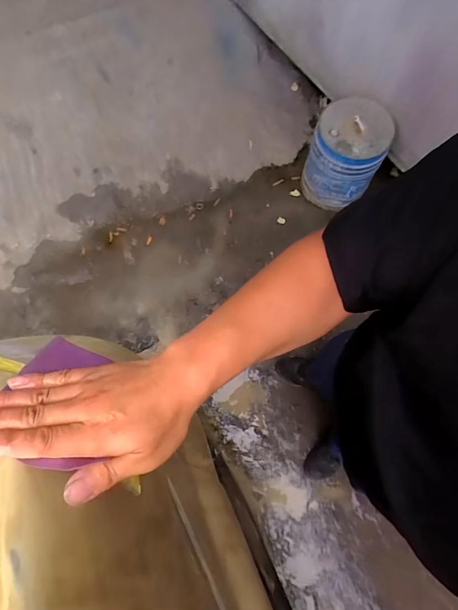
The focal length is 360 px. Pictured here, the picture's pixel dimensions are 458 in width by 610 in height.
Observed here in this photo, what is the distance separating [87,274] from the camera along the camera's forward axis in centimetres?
152.1

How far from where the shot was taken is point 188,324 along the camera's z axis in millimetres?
1480

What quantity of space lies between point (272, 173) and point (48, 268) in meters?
1.061

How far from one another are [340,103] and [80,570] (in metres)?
1.481

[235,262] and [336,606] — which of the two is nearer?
[336,606]

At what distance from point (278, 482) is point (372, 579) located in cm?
42.1

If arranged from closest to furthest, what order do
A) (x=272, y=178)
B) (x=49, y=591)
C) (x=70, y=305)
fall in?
(x=49, y=591), (x=70, y=305), (x=272, y=178)

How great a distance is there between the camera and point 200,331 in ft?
1.059

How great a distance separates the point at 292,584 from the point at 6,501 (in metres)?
1.266

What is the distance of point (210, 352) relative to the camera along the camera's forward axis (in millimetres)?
302

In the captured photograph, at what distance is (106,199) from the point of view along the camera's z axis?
159.4cm

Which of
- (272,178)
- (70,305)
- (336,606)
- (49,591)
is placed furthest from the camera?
(272,178)

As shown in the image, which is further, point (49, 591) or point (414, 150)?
point (414, 150)

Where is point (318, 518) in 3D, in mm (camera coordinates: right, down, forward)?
(304, 727, 1237)

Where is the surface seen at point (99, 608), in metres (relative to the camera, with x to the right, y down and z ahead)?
(-0.083, 0.195, 0.233)

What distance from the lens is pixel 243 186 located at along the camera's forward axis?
1617mm

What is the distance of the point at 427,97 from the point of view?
1168mm

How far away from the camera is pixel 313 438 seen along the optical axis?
4.275 ft

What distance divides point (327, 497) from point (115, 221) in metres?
1.366

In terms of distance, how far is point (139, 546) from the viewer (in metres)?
0.308

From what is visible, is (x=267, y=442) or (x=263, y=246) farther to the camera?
(x=263, y=246)

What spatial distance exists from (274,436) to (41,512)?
45.37 inches

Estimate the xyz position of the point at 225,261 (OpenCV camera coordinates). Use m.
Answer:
(-0.013, -0.183, 1.535)
